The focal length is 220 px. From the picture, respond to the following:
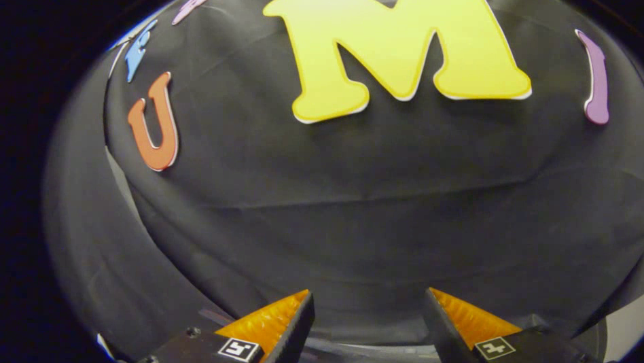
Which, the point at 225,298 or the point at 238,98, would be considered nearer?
the point at 238,98

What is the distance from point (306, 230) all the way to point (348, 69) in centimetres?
36.1

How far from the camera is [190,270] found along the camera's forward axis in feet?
2.405

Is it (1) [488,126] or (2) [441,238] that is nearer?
(1) [488,126]

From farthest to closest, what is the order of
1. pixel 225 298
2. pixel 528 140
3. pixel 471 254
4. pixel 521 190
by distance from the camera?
pixel 225 298, pixel 471 254, pixel 521 190, pixel 528 140

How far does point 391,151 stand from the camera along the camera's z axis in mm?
316

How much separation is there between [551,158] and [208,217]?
81.6cm

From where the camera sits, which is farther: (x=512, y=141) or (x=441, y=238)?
(x=441, y=238)

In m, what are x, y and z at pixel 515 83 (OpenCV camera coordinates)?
(0.257, -0.181, 0.188)

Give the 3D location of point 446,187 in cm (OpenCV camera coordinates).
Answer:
(20.0, 0.6, 31.4)

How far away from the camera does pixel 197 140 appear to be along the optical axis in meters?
0.436

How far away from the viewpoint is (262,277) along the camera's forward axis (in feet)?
2.126

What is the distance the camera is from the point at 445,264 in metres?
0.393

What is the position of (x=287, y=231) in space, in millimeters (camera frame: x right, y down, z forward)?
(-80, 126, 480)

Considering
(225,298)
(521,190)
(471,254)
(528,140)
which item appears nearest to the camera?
(528,140)

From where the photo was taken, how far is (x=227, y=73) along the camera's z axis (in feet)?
1.103

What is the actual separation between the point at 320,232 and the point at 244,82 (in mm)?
372

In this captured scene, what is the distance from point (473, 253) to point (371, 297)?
1.053 feet

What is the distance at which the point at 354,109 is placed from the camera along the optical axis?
291 mm

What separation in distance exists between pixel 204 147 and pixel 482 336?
21.34 inches

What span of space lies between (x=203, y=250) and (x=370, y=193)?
67.6cm

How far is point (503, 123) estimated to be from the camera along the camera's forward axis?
23.3 centimetres

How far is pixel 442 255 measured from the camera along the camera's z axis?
384mm
